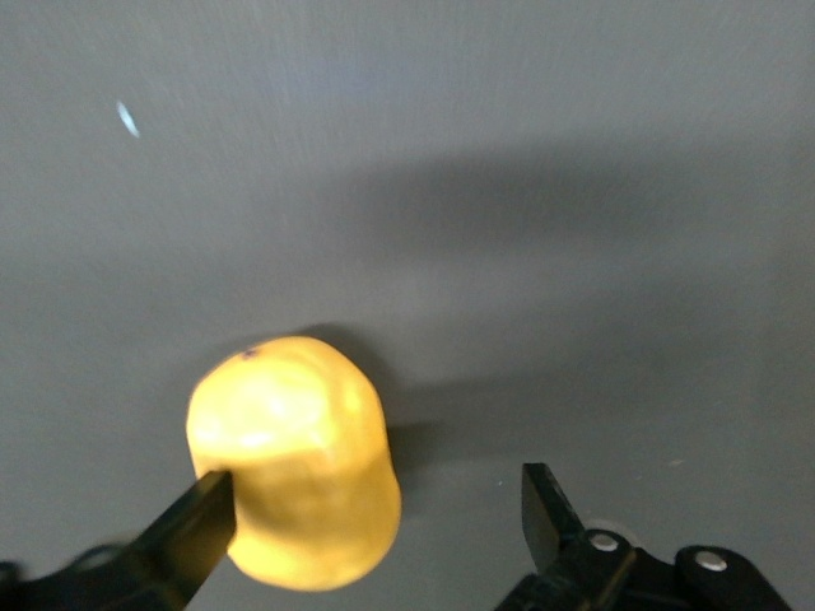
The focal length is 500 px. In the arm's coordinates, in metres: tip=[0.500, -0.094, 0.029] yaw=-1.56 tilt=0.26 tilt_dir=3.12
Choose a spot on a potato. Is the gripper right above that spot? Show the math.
Potato: pixel (297, 462)
Where the gripper would land: (380, 497)
Offset right in the image ~ -0.024 m
Offset up in the image ~ 0.021 m
Image right, in the arm's axes = (cos(yaw), sin(yaw)) = (cos(-1.56), sin(-1.56)) = (0.011, -1.000)
Image up, in the arm's axes = (-sin(yaw), cos(yaw)) = (1.000, 0.011)
Move = offset right * image right + offset up * image up = -0.024 * (0.011, -1.000) + 0.021 * (1.000, 0.011) = (0.021, 0.024) m
Goal = tip + move = (0.500, -0.094) + (0.021, 0.024) = (0.521, -0.070) m
Distance to move = sqrt(0.021**2 + 0.024**2) = 0.032 m
Lined up (within 0.02 m)? 0.032 >= 0.02, so no
